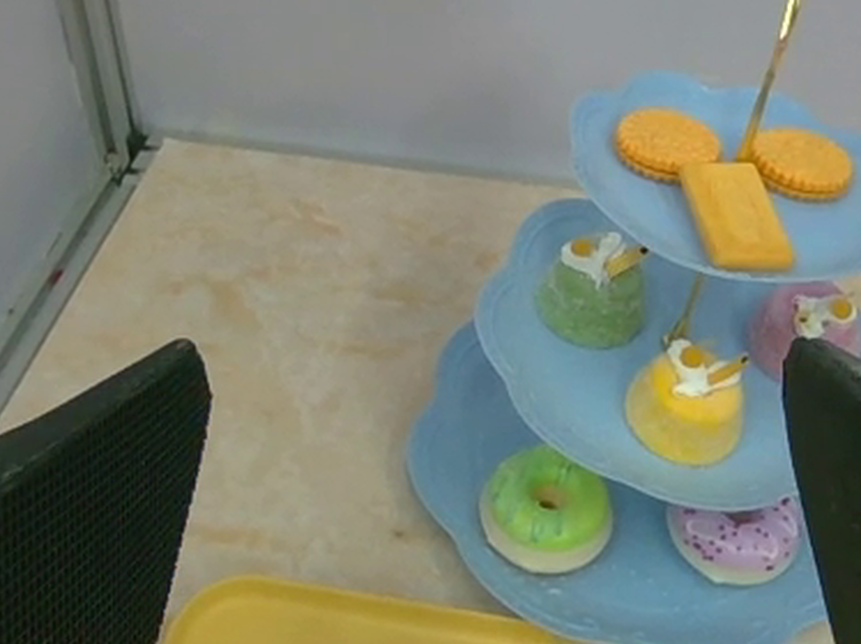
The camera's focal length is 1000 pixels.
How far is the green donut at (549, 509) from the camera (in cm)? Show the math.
True size ≈ 6.5 cm
Opposite edges: (491, 480), (601, 547)
Size in pixels = sqrt((601 - 491)^2 + (547 - 480)^2) = 129 px
Depth = focal length * true size / size in pixels = 1000 * 6.5 / 129 = 50.4 cm
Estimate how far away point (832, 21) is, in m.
0.686
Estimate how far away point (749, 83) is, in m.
0.721
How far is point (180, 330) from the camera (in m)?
0.624
